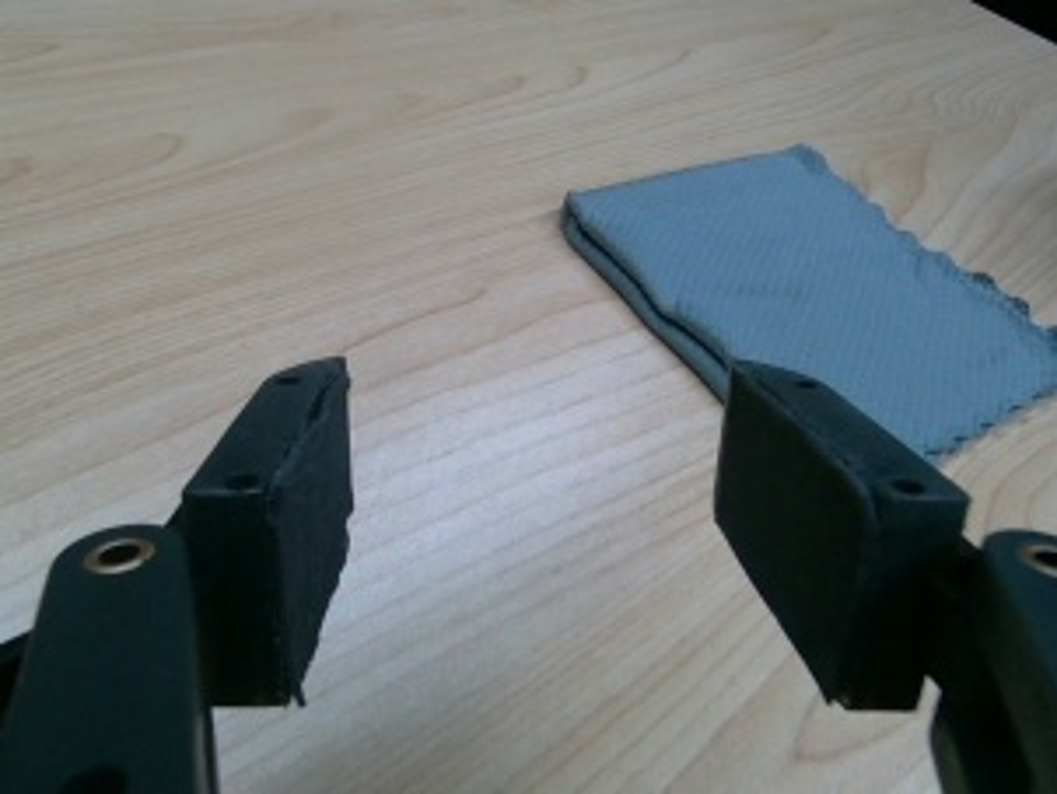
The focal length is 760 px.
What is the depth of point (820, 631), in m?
0.075
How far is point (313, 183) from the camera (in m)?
0.227
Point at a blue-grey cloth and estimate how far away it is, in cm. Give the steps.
Pixel: (757, 260)
Endpoints: (623, 182), (999, 419)
Span in the image = √((999 − 623)² + (419 − 182)²) = 444 px
Real span ≈ 12.7 cm
Distance from the camera = focal length × real span ÷ span in the image = 760 × 12.7 ÷ 444 = 21.7 cm
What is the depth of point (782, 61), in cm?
35.8
